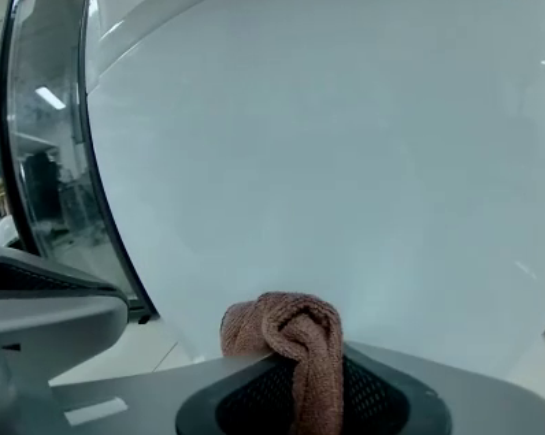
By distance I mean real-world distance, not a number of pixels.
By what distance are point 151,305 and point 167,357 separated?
14.5 cm

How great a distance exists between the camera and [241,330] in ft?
0.33

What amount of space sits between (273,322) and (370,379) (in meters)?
0.05

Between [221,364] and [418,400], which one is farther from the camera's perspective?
[221,364]

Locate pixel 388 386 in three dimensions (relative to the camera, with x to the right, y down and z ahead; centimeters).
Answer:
(3.8, 5.9, 5.0)

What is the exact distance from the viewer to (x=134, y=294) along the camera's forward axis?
0.47m

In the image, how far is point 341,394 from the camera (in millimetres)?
68

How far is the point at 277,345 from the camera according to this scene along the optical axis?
7.7 centimetres

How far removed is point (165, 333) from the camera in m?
0.43

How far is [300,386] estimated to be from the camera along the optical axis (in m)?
0.07

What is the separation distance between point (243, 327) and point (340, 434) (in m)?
0.07

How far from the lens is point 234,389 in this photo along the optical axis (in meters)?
0.06

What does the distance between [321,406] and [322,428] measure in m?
0.01

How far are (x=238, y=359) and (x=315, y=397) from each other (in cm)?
3.7

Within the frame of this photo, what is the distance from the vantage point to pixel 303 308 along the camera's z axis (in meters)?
0.08

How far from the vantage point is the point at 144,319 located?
18.69 inches

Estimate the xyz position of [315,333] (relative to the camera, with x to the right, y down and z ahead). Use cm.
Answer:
(1.7, 4.8, 7.6)

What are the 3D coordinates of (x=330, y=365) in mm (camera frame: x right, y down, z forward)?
(22, 60, 69)

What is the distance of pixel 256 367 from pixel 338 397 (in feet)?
0.13
